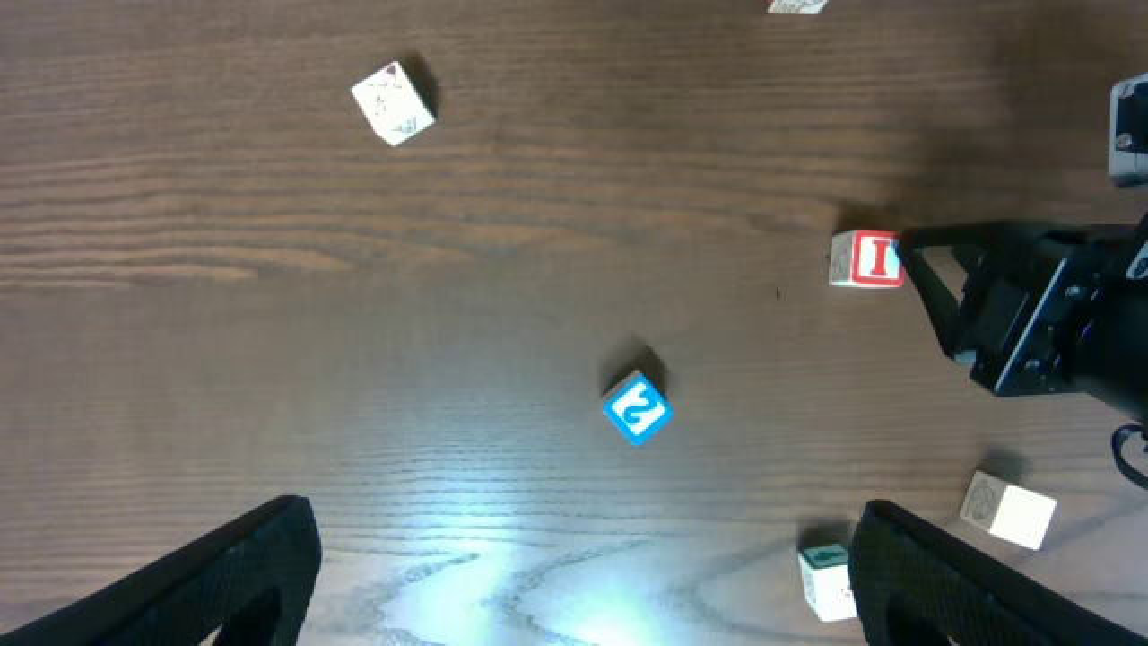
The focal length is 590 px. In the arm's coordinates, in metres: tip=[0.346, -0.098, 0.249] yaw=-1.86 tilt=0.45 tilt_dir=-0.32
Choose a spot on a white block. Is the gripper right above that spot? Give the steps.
White block: pixel (400, 117)
Going straight down, the gripper lands at: (570, 377)
Error right in the image ≈ -0.095 m
Error up in the image ≈ 0.147 m
Image right, in the arm's axes = (cos(yaw), sin(yaw)) = (cos(-1.86), sin(-1.86)) = (-0.285, -0.958)
Image up, in the arm's axes = (-sin(yaw), cos(yaw)) = (0.958, -0.285)
Move = error right × image right + error up × image up = -0.095 × (-0.285, -0.958) + 0.147 × (0.958, -0.285) = (0.168, 0.049) m
Goal = tip + move = (0.346, -0.098) + (0.168, 0.049) = (0.514, -0.049) m
Distance to move = √(0.168² + 0.049²) = 0.175 m
Lined up (within 0.02 m)? 0.175 ≥ 0.02, so no
